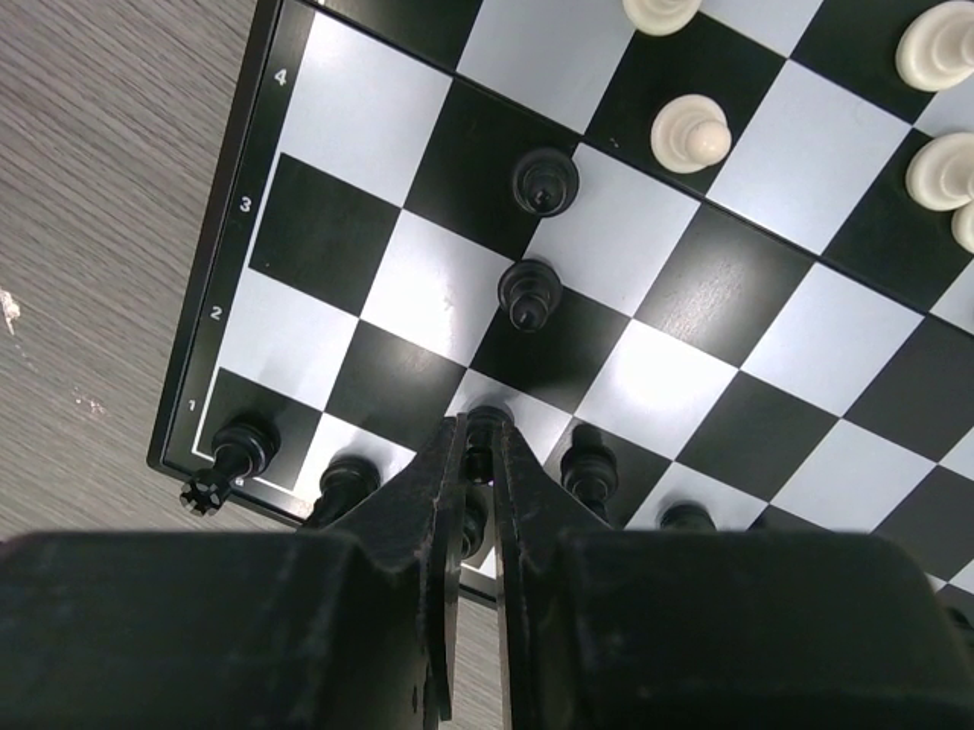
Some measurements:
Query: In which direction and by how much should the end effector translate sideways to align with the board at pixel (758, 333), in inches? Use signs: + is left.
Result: -2.8
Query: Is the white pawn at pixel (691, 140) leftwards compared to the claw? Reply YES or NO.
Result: NO
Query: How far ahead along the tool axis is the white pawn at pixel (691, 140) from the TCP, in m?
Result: 0.022
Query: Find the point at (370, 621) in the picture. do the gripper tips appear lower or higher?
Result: higher
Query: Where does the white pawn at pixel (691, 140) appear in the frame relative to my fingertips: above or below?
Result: above
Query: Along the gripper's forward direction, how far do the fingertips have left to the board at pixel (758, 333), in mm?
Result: 19
